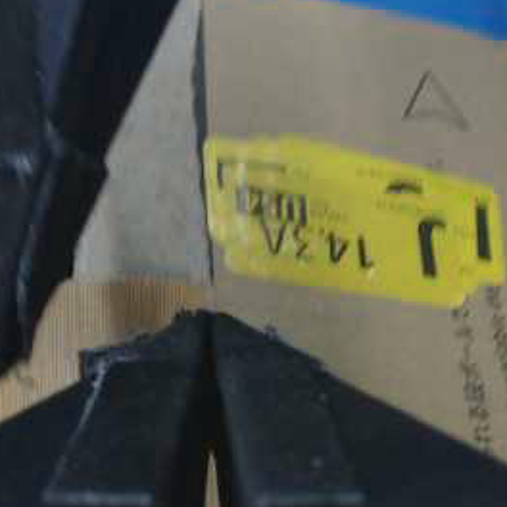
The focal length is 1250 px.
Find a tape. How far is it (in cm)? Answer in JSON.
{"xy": [308, 214], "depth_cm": 23.4}
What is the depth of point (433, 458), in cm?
10.7
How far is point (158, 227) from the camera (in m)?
0.224
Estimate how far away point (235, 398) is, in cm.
12.7
